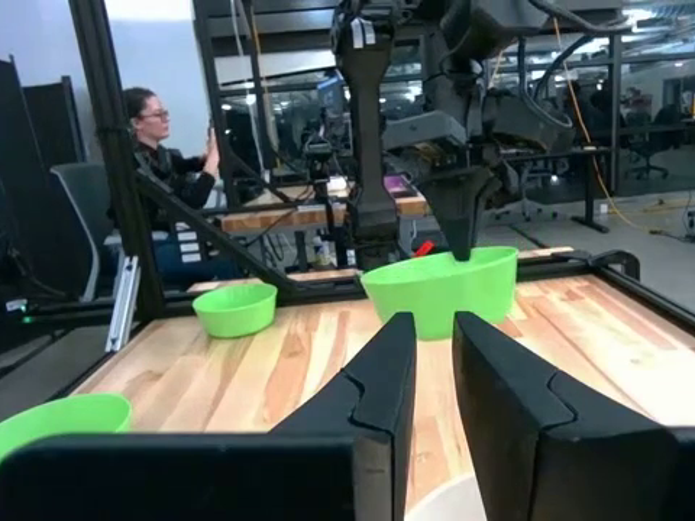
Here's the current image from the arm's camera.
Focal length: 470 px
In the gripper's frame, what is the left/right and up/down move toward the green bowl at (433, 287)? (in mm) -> right 12, then down 65
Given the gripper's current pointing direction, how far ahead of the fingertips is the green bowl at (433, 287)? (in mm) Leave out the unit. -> 175
